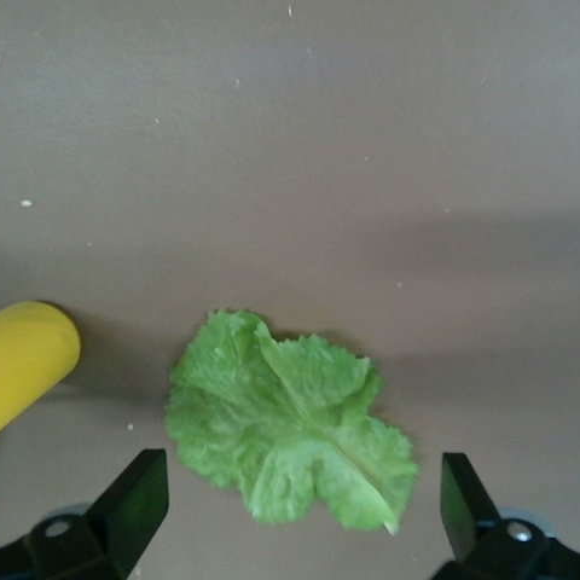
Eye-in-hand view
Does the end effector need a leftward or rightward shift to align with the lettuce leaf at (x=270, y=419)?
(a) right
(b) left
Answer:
b
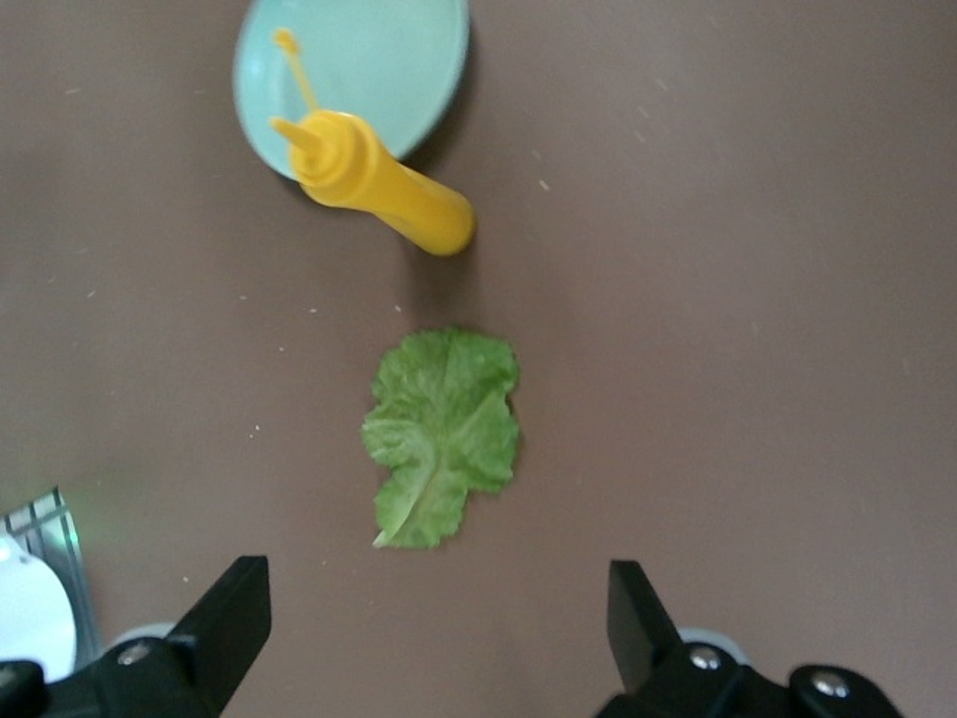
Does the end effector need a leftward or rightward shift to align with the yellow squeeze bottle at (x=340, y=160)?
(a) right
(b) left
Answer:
b
